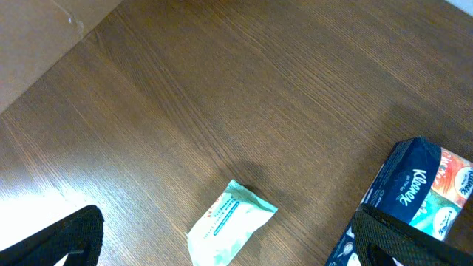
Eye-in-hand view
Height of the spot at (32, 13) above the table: 3.1 in.
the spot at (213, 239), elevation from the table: 1.7 in.
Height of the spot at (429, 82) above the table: 0.0 in.
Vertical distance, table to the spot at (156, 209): 0.0 in.
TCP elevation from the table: 9.7 in.
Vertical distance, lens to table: 13.6 in.
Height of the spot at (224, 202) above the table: 1.6 in.
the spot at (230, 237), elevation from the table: 1.6 in.
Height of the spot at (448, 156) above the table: 2.2 in.
